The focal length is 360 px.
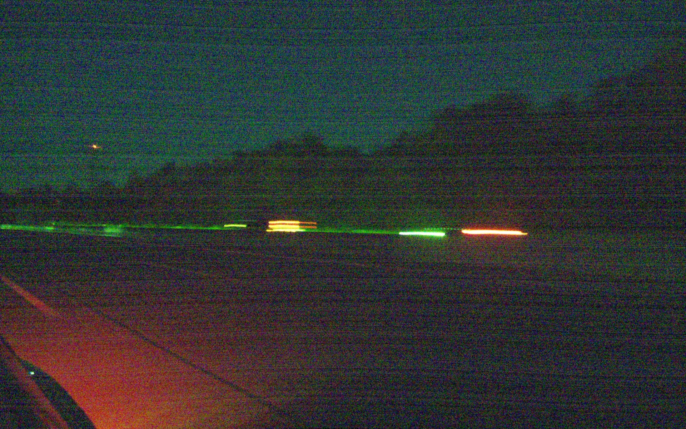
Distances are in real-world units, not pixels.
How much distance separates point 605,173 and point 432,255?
2008 cm

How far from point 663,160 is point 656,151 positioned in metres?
5.21

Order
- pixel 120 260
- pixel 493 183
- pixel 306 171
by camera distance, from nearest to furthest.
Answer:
pixel 120 260 < pixel 493 183 < pixel 306 171

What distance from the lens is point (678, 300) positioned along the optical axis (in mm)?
5893

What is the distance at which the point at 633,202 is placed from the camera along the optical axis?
26.8 metres

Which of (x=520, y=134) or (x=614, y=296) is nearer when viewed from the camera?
(x=614, y=296)

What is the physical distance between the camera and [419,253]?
11.6m

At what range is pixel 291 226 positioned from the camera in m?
25.7

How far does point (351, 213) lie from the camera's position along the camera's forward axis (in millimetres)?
41638

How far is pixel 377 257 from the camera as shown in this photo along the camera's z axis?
41.1 ft

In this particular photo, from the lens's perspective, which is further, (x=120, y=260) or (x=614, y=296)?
(x=120, y=260)

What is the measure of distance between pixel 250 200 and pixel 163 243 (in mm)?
33672

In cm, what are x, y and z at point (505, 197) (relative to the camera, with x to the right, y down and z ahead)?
(1412, -129, 3009)

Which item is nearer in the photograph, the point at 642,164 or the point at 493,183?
the point at 642,164

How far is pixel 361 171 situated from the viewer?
44029 mm

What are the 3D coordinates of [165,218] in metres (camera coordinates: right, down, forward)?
(-35.80, 1.02, 74.20)

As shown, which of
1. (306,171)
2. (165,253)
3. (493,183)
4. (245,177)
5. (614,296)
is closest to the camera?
(614,296)

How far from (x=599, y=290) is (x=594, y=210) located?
79.7 ft

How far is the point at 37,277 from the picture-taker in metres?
9.82

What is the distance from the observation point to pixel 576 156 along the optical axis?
88.8 ft

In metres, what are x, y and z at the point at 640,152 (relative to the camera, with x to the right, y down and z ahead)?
(20.77, -4.09, 24.48)

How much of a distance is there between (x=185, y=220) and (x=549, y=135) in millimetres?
61678

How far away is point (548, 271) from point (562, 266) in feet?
1.08
